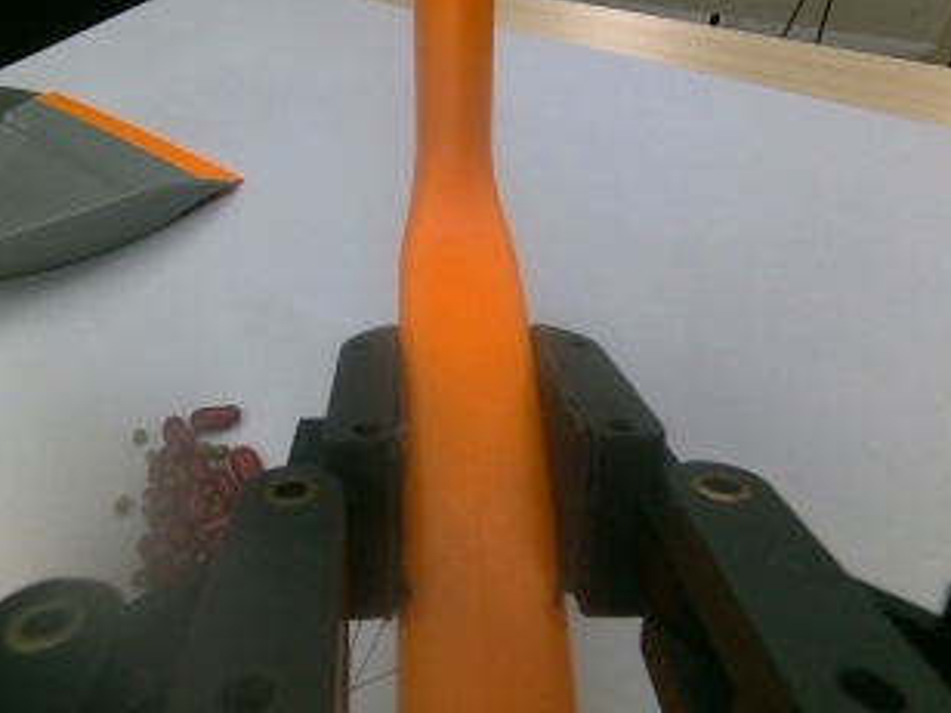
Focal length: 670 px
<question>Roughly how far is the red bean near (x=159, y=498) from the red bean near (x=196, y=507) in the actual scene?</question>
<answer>1.4 centimeters.</answer>
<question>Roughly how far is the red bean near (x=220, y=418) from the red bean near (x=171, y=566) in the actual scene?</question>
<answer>5.0 centimeters.</answer>
